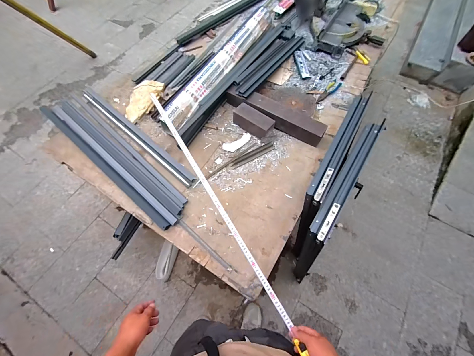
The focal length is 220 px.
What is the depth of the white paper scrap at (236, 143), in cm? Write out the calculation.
Edge pixels: (222, 149), (251, 135)
Physical size ≈ 15.4 cm
Apparent size = √((251 - 222)² + (149 - 135)²) = 32 px
Depth = focal length · physical size / apparent size = 220 · 15.4 / 32 = 105.9 cm
